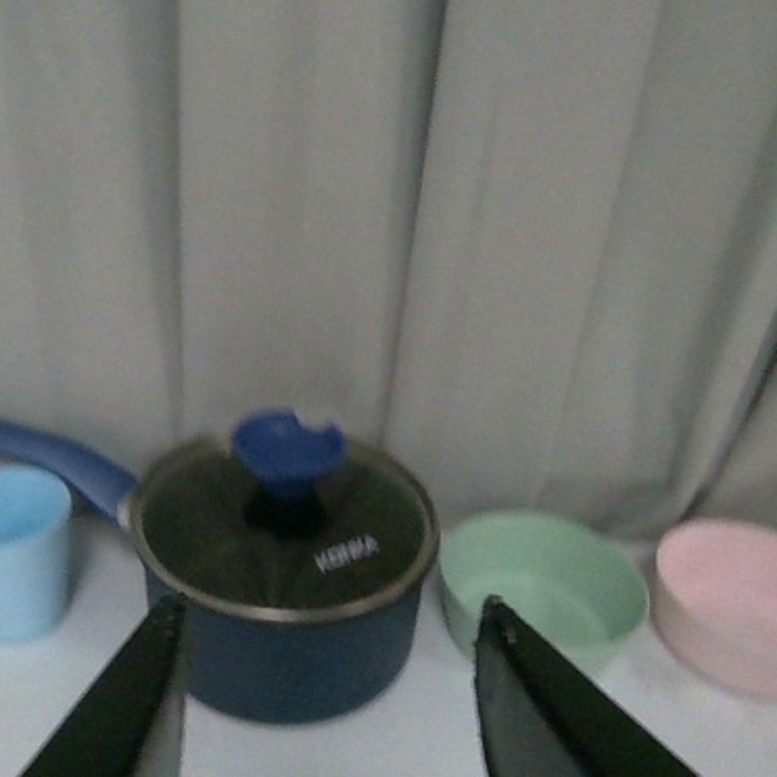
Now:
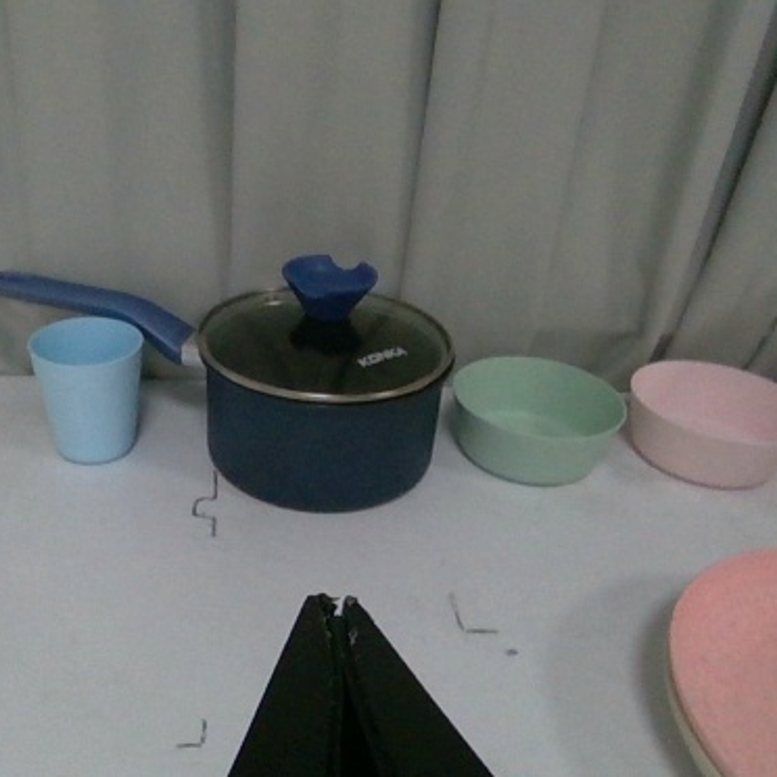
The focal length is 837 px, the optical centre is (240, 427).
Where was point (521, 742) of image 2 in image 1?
out of view
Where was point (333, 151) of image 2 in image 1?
[298, 287]
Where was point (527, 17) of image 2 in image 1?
[537, 143]
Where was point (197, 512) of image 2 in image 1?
hidden
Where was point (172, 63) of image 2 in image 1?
[101, 186]
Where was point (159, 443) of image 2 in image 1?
[97, 611]
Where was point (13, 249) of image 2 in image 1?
out of view
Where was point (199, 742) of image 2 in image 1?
out of view
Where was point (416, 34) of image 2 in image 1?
[398, 159]
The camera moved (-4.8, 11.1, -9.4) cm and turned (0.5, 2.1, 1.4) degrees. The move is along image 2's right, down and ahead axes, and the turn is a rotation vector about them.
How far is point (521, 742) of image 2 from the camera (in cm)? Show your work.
Match in image 1: out of view, so can't triangulate
Estimated depth ≈ 39.6 cm
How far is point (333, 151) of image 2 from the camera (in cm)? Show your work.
Match in image 1: (298, 287)
Lens distortion: small
With the camera's turn undone = (298, 287) rotated by (-0.5, -2.1, -1.4) degrees = (264, 294)
Shift in y = 294 - 151 = 143 px
Pixels from centre = 294 - 427 = -133 px
Depth = (focal length × move down - pixels from centre × move ahead) / shift = (837 × 11.1 - (-133) × (-9.4)) / 143 = (9290.7 - 1250.2) / 143 = 8040.5 / 143 = 56.2 cm
